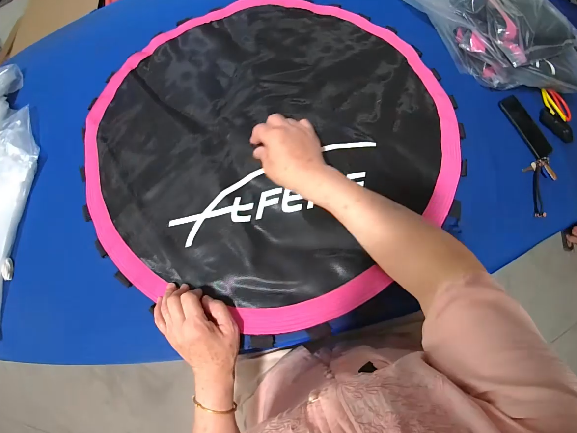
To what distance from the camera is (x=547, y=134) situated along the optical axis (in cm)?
50.7

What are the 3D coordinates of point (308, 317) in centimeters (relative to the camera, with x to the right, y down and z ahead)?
(2.6, 14.3, 41.1)

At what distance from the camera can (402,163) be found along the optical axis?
489 millimetres

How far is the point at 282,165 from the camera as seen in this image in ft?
1.357

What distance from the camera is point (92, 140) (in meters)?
0.487

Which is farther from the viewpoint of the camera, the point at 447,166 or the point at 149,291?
the point at 447,166

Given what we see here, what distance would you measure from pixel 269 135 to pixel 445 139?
321 mm

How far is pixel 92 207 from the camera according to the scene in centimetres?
46.8

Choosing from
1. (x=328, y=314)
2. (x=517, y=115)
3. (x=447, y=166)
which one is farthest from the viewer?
(x=517, y=115)

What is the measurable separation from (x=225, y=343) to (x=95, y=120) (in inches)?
18.70

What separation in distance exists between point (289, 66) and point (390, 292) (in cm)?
48.2

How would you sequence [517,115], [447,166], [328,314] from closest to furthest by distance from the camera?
[328,314]
[447,166]
[517,115]

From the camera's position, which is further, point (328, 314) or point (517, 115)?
point (517, 115)

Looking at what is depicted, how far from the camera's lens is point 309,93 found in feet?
1.793

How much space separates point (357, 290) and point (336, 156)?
228 mm

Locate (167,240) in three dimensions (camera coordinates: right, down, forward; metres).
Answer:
(-0.192, 0.040, 0.455)

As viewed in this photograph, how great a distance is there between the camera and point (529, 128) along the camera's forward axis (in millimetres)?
513

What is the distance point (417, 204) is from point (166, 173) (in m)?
0.431

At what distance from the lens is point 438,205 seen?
1.516ft

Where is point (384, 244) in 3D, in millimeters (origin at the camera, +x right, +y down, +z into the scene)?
(118, 35, 361)

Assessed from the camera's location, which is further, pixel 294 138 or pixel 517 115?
pixel 517 115

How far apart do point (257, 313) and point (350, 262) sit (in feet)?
0.508

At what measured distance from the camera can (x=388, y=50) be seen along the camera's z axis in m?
0.566
